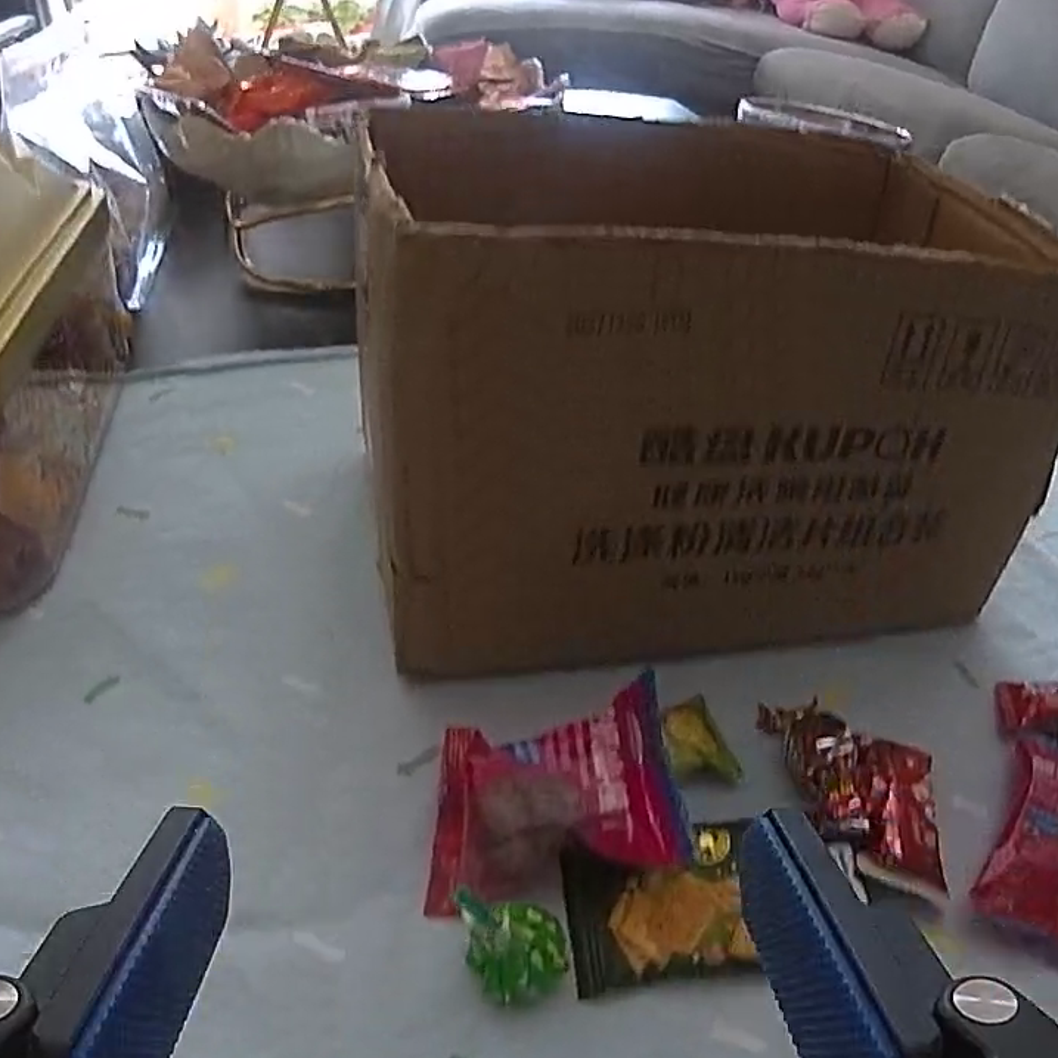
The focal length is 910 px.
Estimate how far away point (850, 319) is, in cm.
22.1
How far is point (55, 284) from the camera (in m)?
0.314
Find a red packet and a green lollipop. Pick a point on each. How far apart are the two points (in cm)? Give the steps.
Red packet: pixel (585, 796), depth ≈ 22.2 cm
Green lollipop: pixel (518, 951), depth ≈ 20.5 cm
Offset in the image plane ≈ 3.9 cm
Depth offset = 22.2 - 20.5 = 1.7 cm
Total distance = sqrt(offset in the image plane^2 + depth offset^2) = sqrt(3.9^2 + 1.7^2) = 4.3 cm
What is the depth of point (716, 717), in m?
0.289
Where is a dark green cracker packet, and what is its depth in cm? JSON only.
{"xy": [658, 921], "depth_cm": 22.3}
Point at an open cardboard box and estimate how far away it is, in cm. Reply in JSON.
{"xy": [688, 427], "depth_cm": 23.8}
